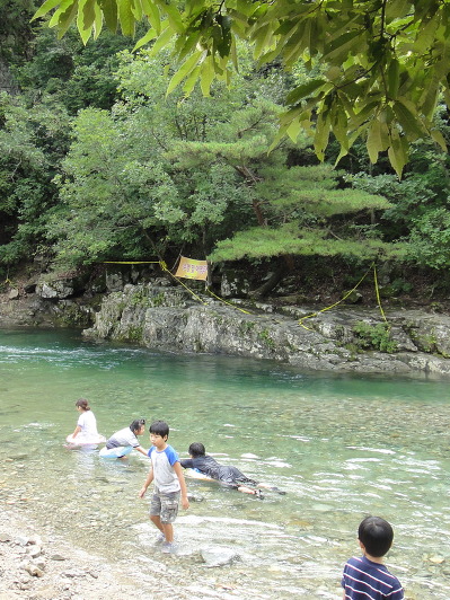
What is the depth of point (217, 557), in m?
4.598
